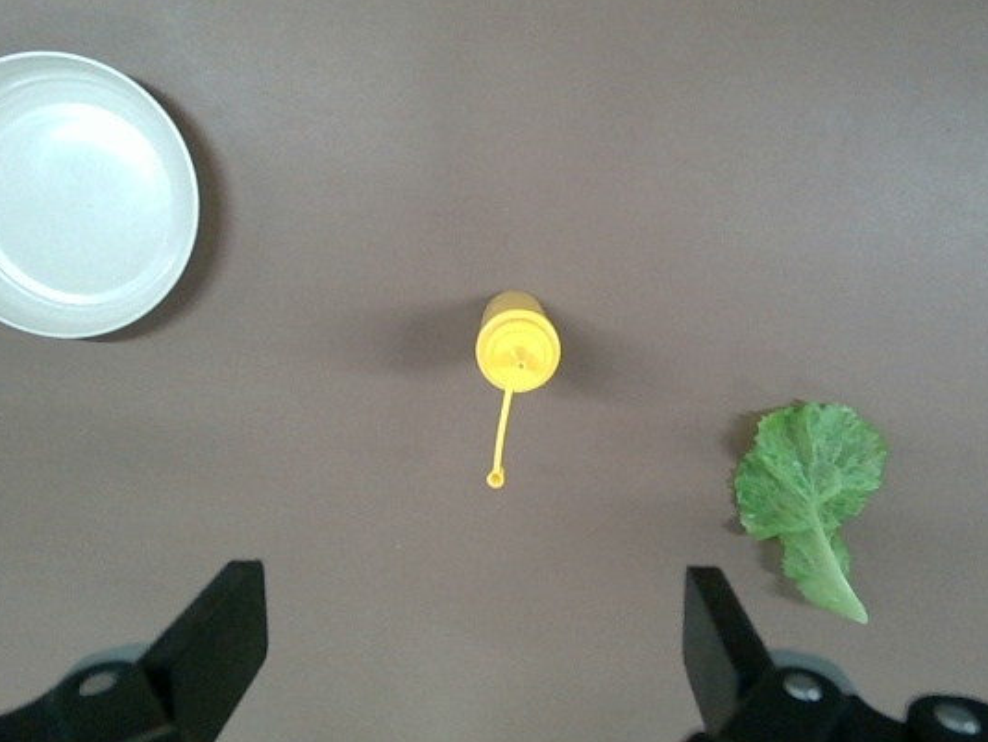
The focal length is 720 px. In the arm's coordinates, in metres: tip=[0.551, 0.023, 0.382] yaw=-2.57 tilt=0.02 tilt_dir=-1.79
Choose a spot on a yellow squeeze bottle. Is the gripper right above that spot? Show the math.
Yellow squeeze bottle: pixel (517, 350)
Where the gripper would land: (498, 385)
Error right in the image ≈ 0.011 m
Error up in the image ≈ 0.020 m
Image right, in the arm's axes = (cos(yaw), sin(yaw)) = (cos(-2.57), sin(-2.57)) = (-0.841, -0.541)
Image up, in the arm's axes = (-sin(yaw), cos(yaw)) = (0.541, -0.841)
Move = error right × image right + error up × image up = 0.011 × (-0.841, -0.541) + 0.020 × (0.541, -0.841) = (0.002, -0.023) m
New position = tip + move = (0.551, 0.023) + (0.002, -0.023) = (0.553, 0.000) m
Length of the move = √(0.002² + (-0.023)²) = 0.023 m
Lined up (within 0.02 m)? 0.023 ≥ 0.02, so no
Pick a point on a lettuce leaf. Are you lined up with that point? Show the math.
Lettuce leaf: pixel (809, 474)
Where the gripper would land: (498, 385)
Error right in the image ≈ 0.233 m
Error up in the image ≈ -0.100 m
Image right, in the arm's axes = (cos(yaw), sin(yaw)) = (cos(-2.57), sin(-2.57)) = (-0.841, -0.541)
Image up, in the arm's axes = (-sin(yaw), cos(yaw)) = (0.541, -0.841)
Move = error right × image right + error up × image up = 0.233 × (-0.841, -0.541) + (-0.100) × (0.541, -0.841) = (-0.250, -0.042) m
New position = tip + move = (0.551, 0.023) + (-0.250, -0.042) = (0.301, -0.019) m
Length of the move = √((-0.250)² + (-0.042)²) = 0.254 m
Lined up (within 0.02 m)? 0.254 ≥ 0.02, so no
